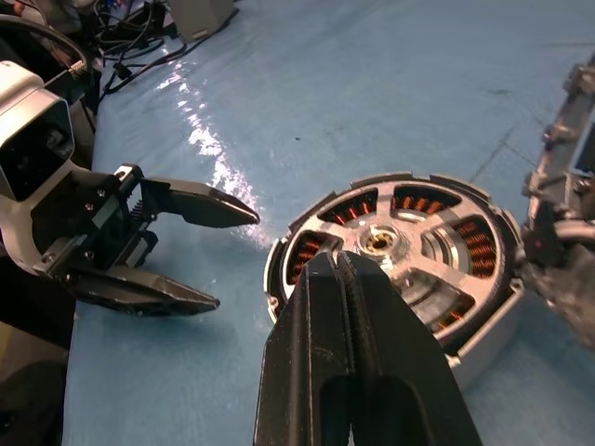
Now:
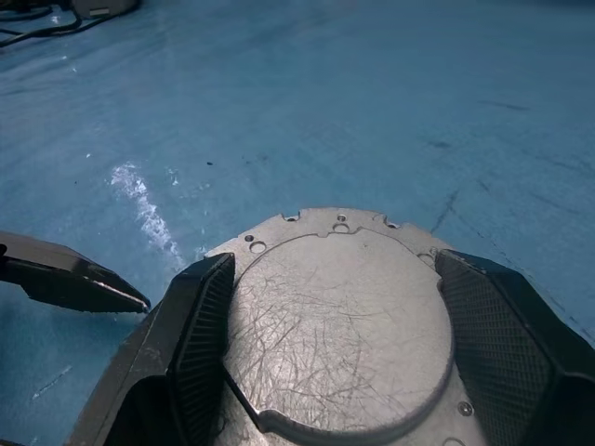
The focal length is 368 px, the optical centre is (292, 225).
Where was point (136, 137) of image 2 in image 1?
[239, 128]
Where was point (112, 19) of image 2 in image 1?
[209, 38]
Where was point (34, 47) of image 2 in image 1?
[156, 73]
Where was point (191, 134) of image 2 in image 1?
[282, 119]
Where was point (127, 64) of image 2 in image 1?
[226, 73]
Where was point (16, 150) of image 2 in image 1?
[155, 151]
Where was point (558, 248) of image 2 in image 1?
out of view
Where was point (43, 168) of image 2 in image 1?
[176, 161]
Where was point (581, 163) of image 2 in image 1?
out of view
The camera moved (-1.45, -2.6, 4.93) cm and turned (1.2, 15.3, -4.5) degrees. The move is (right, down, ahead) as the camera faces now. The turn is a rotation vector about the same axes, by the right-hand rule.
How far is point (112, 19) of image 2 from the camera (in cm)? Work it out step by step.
In image 1: (209, 38)
Lens distortion: small
With the camera's turn undone = (209, 38) rotated by (-1.2, -15.3, 4.5) degrees = (115, 19)
Disparity in x = 115 − 112 = 3 px, too small to triangulate
Estimated depth ≈ 57.3 cm
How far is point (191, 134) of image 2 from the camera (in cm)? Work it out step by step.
In image 1: (282, 119)
Lens distortion: small
With the camera's turn undone = (282, 119) rotated by (-1.2, -15.3, 4.5) degrees = (190, 119)
Disparity in y = 119 − 134 = -15 px
Pixels from centre = 119 − 225 = -106 px
Depth = (focal length × move down − pixels from centre × move ahead) ÷ disparity = (368 × (-2.6) − (-106) × 4.93) ÷ (-15) = (-956.8 − (-522.58)) ÷ (-15) = -434.22 ÷ (-15) = 28.9 cm
